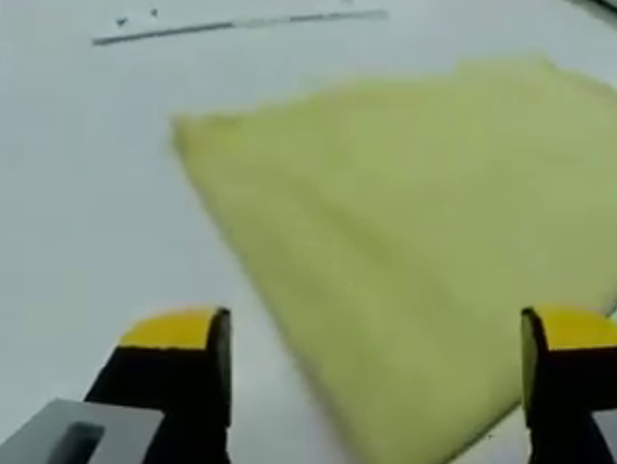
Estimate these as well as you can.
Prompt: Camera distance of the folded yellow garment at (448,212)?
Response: About 8.8 in.

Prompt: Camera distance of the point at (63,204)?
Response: About 7.9 in.

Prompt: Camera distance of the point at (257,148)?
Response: About 9.4 in.

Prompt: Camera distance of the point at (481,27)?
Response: About 16.6 in.

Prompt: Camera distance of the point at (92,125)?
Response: About 9.5 in.

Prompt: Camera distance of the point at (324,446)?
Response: About 5.8 in.

